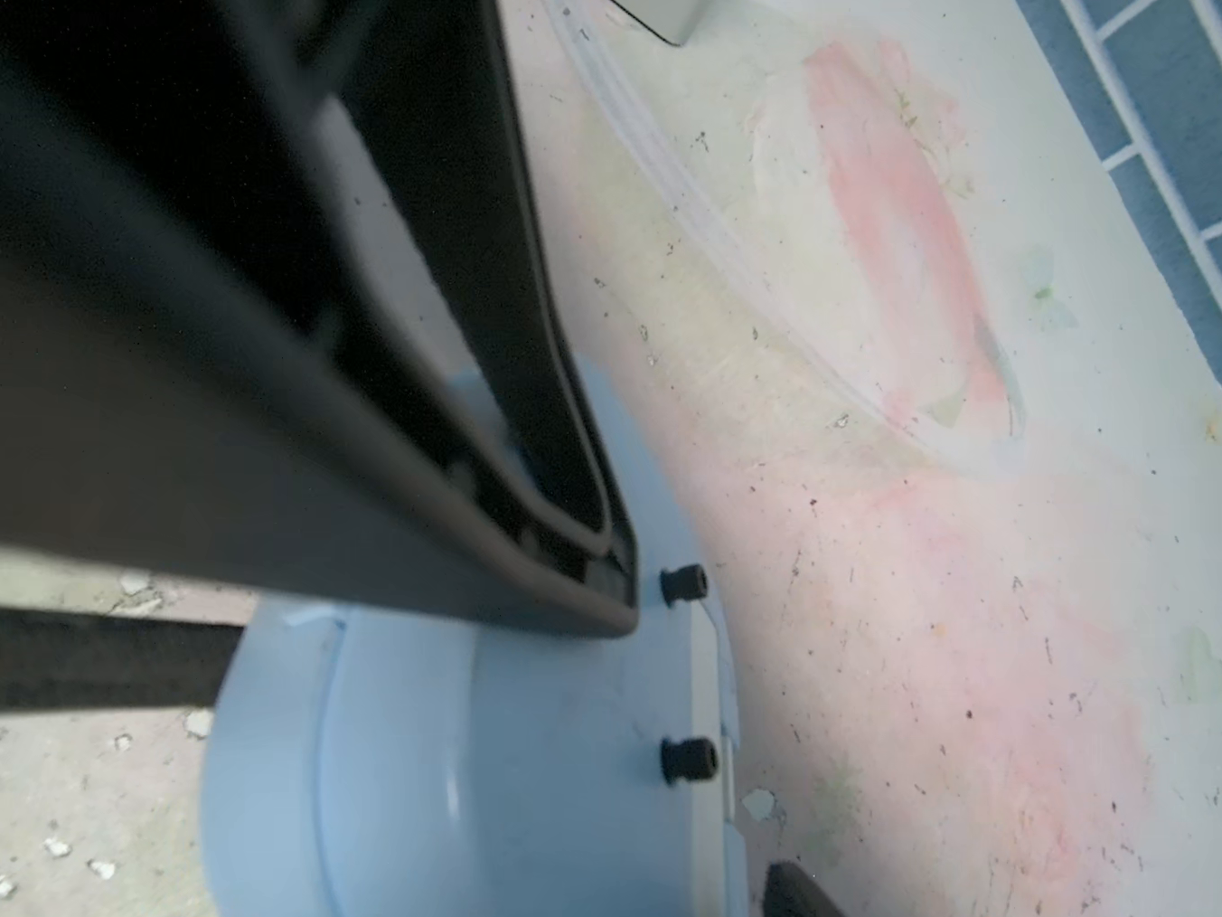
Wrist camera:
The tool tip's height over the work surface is 7 centimeters.
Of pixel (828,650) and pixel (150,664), pixel (150,664) is higher.
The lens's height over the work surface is 16 centimeters.
